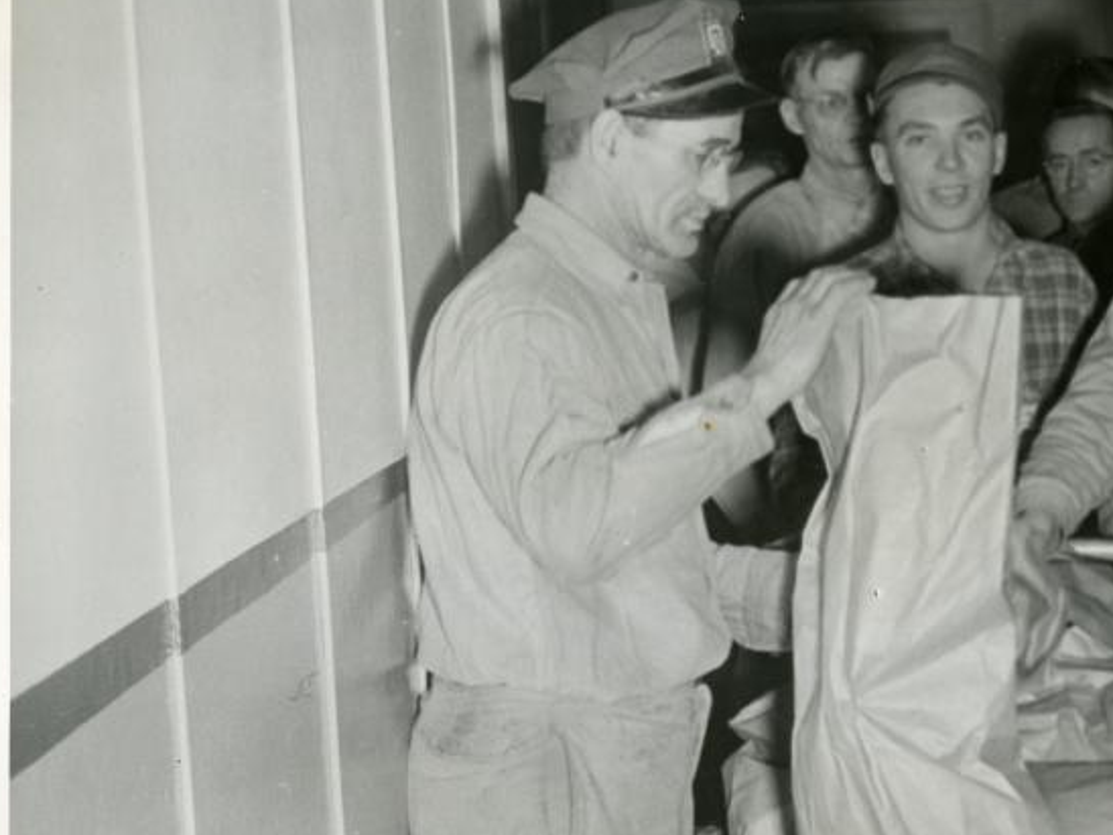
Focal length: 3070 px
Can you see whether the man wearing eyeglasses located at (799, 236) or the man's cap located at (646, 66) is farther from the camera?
I'd go with the man wearing eyeglasses.
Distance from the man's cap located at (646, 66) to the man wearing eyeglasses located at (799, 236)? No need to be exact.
It comes to 4 feet.
